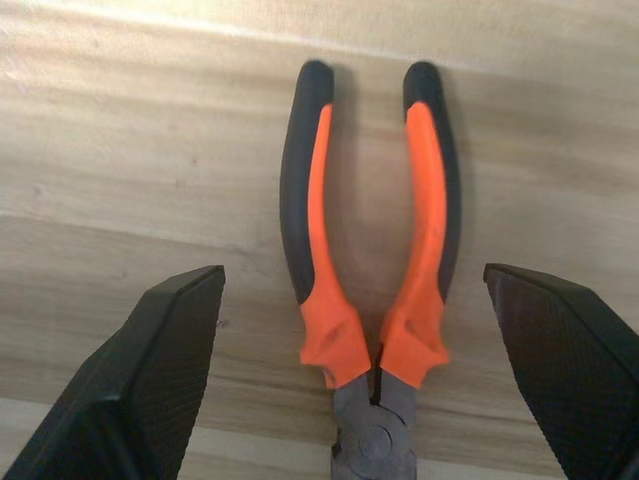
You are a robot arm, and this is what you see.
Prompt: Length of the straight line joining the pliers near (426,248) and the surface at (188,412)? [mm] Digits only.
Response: 76

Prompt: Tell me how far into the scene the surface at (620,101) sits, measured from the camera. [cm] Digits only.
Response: 13.6

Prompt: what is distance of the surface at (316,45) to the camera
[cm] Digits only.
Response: 13.3

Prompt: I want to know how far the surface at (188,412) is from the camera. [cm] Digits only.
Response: 7.6

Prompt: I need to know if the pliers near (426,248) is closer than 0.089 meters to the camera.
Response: no

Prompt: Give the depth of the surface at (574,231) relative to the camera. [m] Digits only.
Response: 0.133

